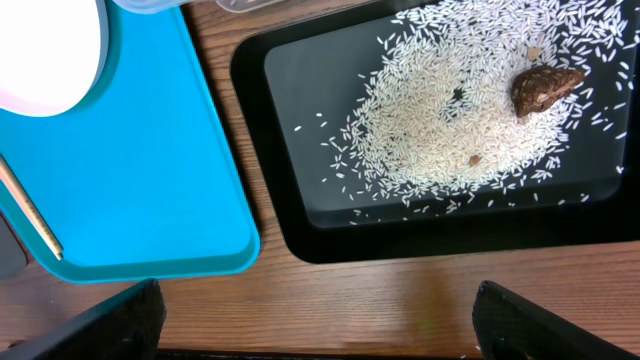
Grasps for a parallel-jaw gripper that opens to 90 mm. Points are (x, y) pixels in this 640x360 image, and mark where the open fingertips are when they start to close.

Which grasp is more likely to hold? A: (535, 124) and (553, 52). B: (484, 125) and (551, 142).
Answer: A

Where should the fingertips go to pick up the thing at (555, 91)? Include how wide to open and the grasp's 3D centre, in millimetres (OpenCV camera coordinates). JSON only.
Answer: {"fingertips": [[517, 136], [554, 38]], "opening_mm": 66, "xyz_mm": [148, -60, 219]}

